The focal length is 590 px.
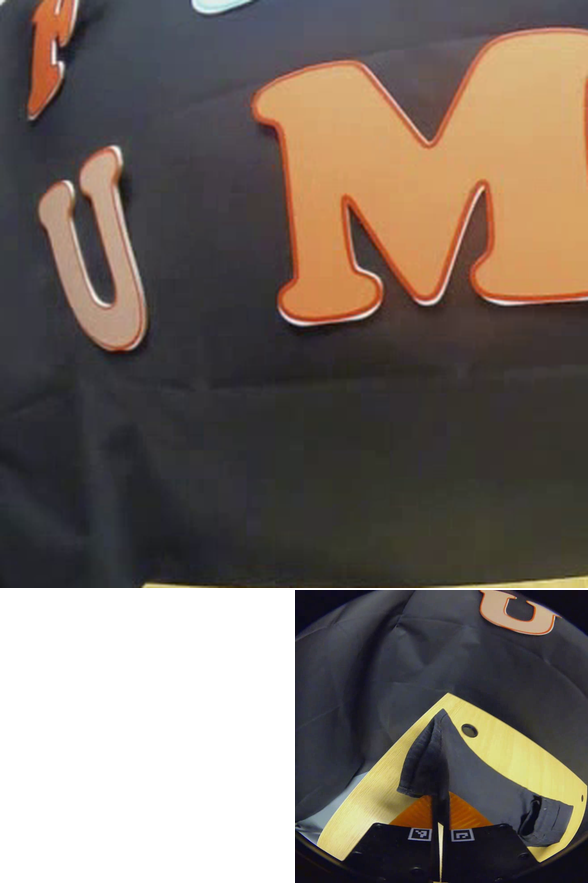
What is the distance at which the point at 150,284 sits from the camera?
0.71 m

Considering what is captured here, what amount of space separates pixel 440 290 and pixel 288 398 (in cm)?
22.4

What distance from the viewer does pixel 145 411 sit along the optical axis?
0.76m

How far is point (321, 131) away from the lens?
57.3 cm

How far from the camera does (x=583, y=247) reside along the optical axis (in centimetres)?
47.9

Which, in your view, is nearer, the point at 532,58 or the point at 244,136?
the point at 532,58

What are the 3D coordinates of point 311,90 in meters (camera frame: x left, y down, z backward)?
(0.004, -0.238, -0.573)

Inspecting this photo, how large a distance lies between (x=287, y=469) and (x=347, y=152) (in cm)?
40.7

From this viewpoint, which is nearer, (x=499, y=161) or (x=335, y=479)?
(x=499, y=161)

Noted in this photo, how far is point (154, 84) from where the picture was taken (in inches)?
26.69

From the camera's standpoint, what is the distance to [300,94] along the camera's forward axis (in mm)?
579

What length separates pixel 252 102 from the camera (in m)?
0.61

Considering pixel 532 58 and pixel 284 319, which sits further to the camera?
pixel 284 319

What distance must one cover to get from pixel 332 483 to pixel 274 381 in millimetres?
151

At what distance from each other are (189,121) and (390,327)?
0.37m

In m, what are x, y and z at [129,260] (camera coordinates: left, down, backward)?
(0.215, -0.057, -0.717)

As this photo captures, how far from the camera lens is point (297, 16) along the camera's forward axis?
578mm

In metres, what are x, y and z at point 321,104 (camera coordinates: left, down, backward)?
(-0.008, -0.218, -0.570)

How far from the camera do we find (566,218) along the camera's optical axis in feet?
1.58

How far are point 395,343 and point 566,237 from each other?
20.7cm

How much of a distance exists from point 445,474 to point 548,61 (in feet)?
1.63
